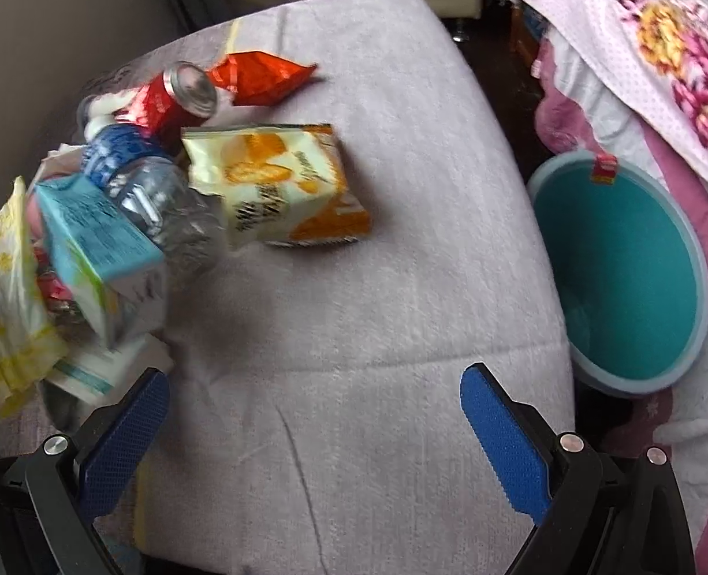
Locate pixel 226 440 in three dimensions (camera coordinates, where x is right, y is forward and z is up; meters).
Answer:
(-0.071, 0.181, -0.089)

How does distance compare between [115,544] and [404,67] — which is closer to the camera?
[115,544]

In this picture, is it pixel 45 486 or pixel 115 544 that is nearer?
pixel 45 486

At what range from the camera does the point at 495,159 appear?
229 mm

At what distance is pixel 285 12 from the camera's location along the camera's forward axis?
0.36 m

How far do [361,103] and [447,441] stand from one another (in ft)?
0.84

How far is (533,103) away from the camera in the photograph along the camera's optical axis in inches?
35.25

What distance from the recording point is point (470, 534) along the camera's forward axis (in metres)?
0.15

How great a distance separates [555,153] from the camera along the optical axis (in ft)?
1.96

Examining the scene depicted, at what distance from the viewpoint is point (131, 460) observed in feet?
0.24

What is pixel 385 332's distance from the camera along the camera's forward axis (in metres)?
0.20

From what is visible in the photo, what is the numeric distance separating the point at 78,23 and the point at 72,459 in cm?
89.4

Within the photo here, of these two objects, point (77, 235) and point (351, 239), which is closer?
point (77, 235)

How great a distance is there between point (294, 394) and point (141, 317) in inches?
3.62

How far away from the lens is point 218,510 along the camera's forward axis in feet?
0.54

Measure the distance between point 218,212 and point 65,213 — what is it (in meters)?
0.09

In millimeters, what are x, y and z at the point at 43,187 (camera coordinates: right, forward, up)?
(-190, 151, 61)
